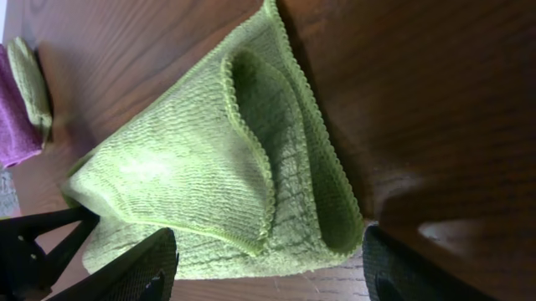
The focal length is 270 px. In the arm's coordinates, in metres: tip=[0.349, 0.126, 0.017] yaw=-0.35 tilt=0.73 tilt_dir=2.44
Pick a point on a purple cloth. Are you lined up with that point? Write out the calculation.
Purple cloth: at (19, 137)
Going straight down, the gripper lands at: (289, 233)
Error right in the image ≈ -0.416 m
Error up in the image ≈ -0.003 m
Image right, in the arm's axes = (cos(yaw), sin(yaw)) = (cos(-0.35), sin(-0.35)) = (0.939, -0.343)
Image up, in the arm's axes = (-sin(yaw), cos(yaw)) = (0.343, 0.939)
Move = error right × image right + error up × image up = -0.416 × (0.939, -0.343) + (-0.003) × (0.343, 0.939) = (-0.392, 0.140) m
Target = tip + move = (0.349, 0.126) + (-0.392, 0.140) = (-0.043, 0.266) m
Length of the move = √((-0.392)² + 0.140²) = 0.416 m
Lined up (within 0.02 m)? 0.416 ≥ 0.02, so no
